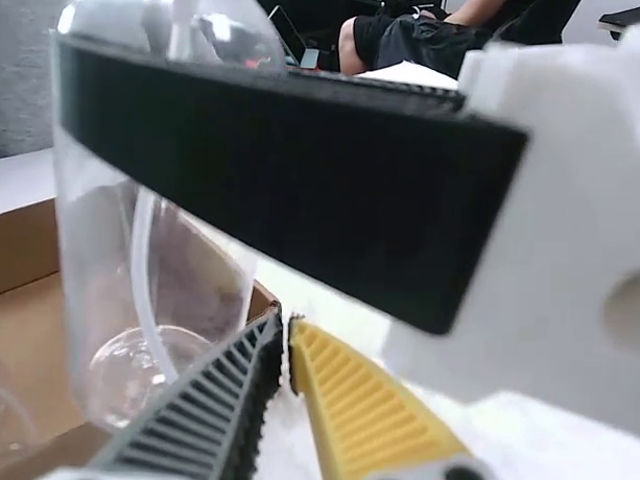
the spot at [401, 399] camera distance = 9.8 centimetres
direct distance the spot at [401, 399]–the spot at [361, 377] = 1.0 centimetres
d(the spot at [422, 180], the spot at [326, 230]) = 1.7 centimetres
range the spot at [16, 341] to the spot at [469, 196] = 29.3 centimetres
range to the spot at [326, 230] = 7.2 centimetres
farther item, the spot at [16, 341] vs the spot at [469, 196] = the spot at [16, 341]
